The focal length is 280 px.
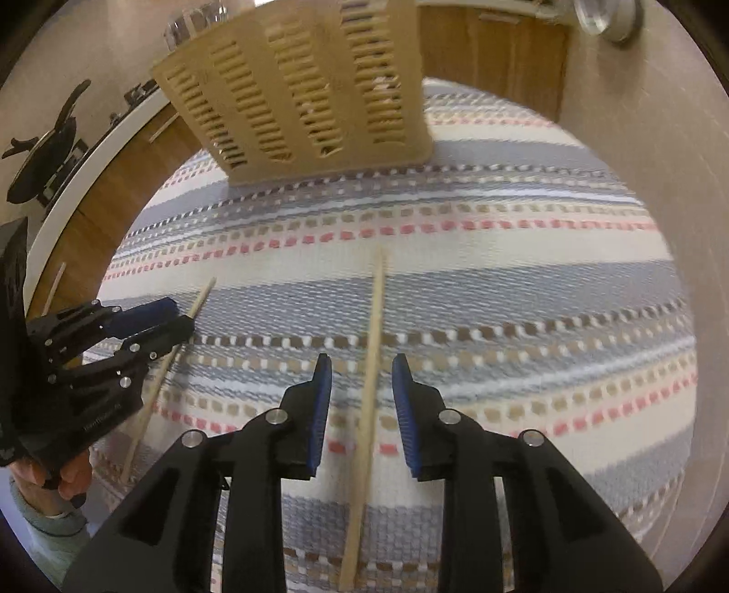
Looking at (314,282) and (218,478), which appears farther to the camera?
(314,282)

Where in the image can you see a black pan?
(46, 146)

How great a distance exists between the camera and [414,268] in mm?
160

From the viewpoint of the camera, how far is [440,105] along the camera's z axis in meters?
0.231

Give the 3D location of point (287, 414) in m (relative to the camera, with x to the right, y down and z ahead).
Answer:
(-0.024, 0.037, 0.080)

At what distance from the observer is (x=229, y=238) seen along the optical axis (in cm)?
20.2

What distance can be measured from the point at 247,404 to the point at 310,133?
0.184 meters

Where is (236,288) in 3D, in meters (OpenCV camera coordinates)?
(-0.088, -0.005, 0.180)

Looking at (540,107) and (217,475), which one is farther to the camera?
(540,107)

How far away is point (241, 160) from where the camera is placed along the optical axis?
0.658 feet

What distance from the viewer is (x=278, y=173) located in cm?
21.1

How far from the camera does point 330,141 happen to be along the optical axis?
0.180 metres

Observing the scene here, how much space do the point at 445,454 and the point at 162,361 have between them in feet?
0.664

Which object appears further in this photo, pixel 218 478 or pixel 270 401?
pixel 270 401

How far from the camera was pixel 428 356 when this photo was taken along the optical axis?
0.138 m

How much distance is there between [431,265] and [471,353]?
0.182 ft

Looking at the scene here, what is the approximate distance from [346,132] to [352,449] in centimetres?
19.6

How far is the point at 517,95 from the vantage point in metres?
0.769
